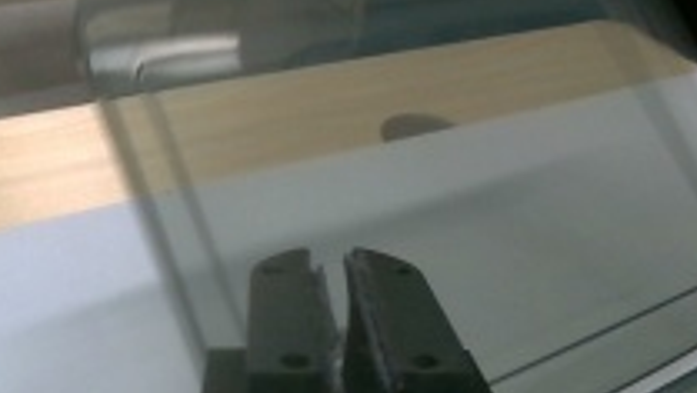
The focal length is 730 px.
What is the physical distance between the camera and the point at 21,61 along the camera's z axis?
5.396ft

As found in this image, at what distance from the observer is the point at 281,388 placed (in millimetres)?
76

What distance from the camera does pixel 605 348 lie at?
0.203 m

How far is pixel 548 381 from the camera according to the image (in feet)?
0.619

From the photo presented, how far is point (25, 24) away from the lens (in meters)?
1.781

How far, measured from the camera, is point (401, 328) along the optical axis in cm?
8.3

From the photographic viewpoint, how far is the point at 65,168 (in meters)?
0.306

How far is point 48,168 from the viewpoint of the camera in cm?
30.4
